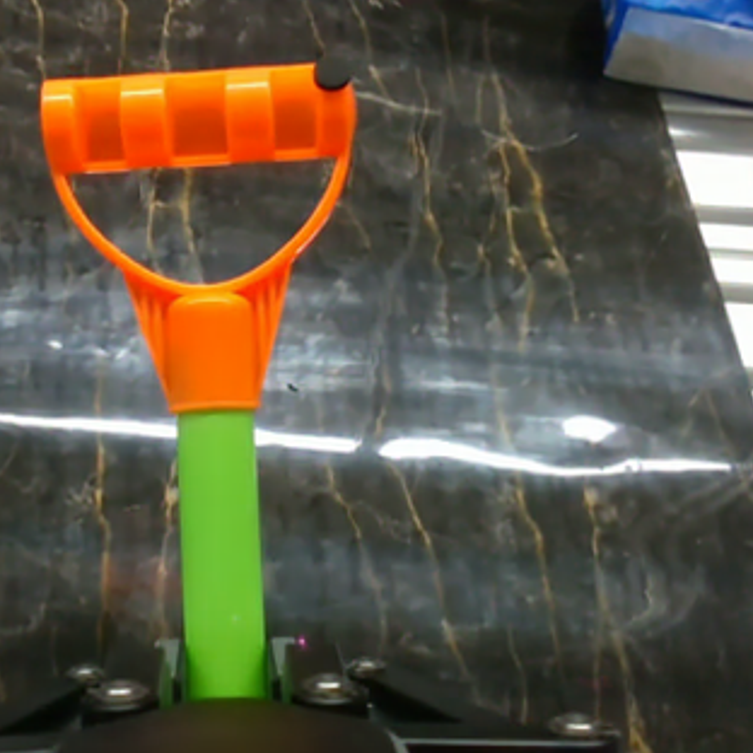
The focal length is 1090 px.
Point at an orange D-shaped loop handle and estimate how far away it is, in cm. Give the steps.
Pixel: (249, 114)
Edges: (196, 73), (217, 408)
Span in the image = √((217 − 196)² + (408 − 73)²) = 336 px
Physical span ≈ 5.4 cm
Depth = focal length × physical span ÷ span in the image = 1090 × 5.4 ÷ 336 = 17.5 cm
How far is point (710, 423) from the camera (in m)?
0.40
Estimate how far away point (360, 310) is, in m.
0.42
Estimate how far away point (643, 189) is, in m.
0.46
